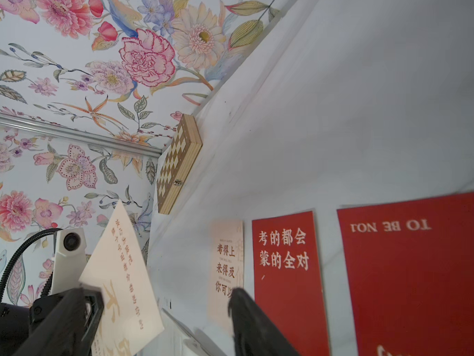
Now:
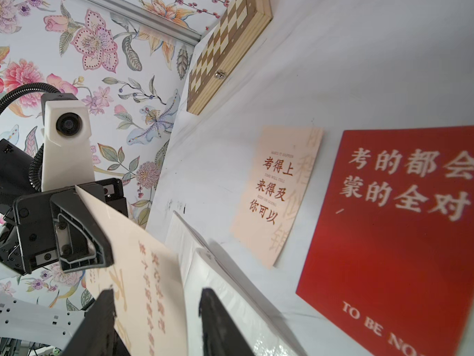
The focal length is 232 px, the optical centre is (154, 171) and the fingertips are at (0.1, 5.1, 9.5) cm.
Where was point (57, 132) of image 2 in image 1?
[64, 248]
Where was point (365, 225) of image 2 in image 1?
[276, 283]
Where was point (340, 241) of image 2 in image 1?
[268, 300]
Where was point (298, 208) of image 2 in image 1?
[242, 281]
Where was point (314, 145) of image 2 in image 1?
[240, 232]
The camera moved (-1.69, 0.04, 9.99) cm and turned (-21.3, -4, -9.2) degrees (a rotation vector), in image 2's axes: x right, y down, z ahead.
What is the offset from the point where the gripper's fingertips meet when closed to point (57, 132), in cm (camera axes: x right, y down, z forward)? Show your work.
Same point in image 1: (64, 248)
Lens distortion: small, but non-square pixels can throw off triangulation
Depth by eye ≈ 18.5 cm
Right of the camera ≈ -7.8 cm
Down from the camera ≈ -2.8 cm
Offset = (right, down, depth) − fingertips = (-7.8, -2.8, 18.5) − (0.1, 5.1, 9.5) = (-7.9, -7.9, 9.0) cm
Between the fingers? no
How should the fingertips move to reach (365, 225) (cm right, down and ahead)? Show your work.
Same point in image 1: (276, 283)
Lens distortion: small
With the camera's turn undone = (276, 283) rotated by (21.3, 4, 9.2) degrees = (271, 209)
Disparity in x = 271 − 365 = -94 px
Pixels from centre = 271 − 154 = 117 px
Depth = (focal length × move right − pixels from centre × move ahead) ÷ disparity = (232 × (-1.69) − 117 × 9.99) ÷ (-94) = (-392.08 − 1168.83) ÷ (-94) = -1560.91 ÷ (-94) = 16.6 cm
Right of the camera ≈ 15.1 cm
Down from the camera ≈ 3.6 cm
Offset = (right, down, depth) − fingertips = (15.1, 3.6, 16.6) − (0.1, 5.1, 9.5) = (15.0, -1.5, 7.1) cm
Between the fingers? no
